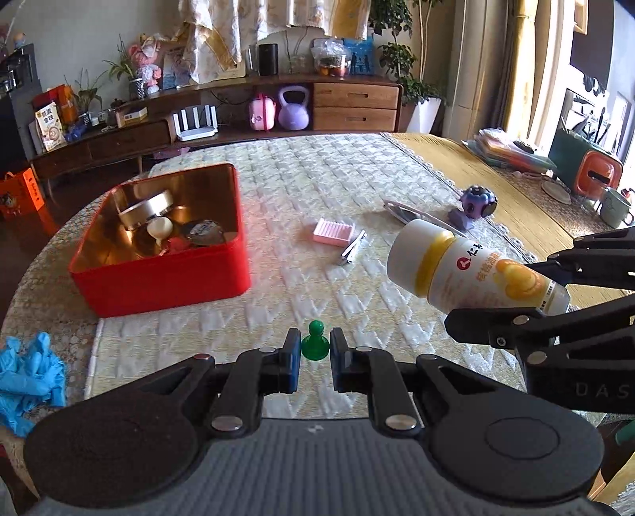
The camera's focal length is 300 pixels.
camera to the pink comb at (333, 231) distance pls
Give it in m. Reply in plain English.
The pink comb at (333, 231) sits about 0.34 m away.
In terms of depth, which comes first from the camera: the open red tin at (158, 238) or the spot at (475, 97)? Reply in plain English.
The open red tin at (158, 238) sits closer.
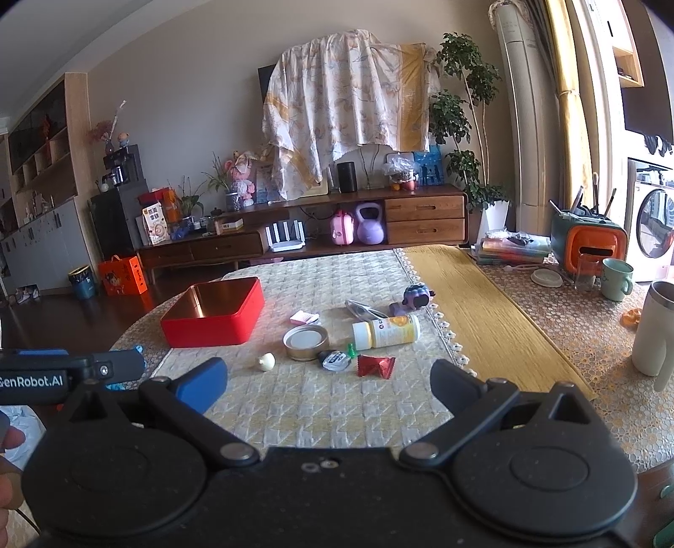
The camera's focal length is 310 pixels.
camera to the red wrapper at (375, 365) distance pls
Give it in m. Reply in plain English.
The red wrapper at (375, 365) sits about 0.43 m away.
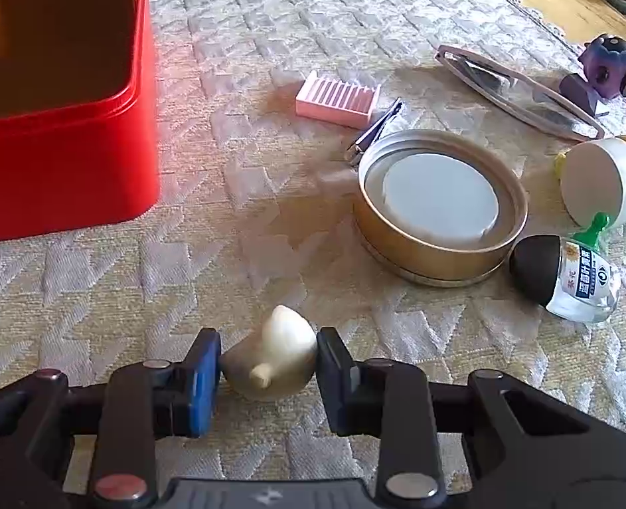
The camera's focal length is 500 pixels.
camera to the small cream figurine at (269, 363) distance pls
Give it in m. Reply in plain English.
The small cream figurine at (269, 363) sits about 0.13 m away.
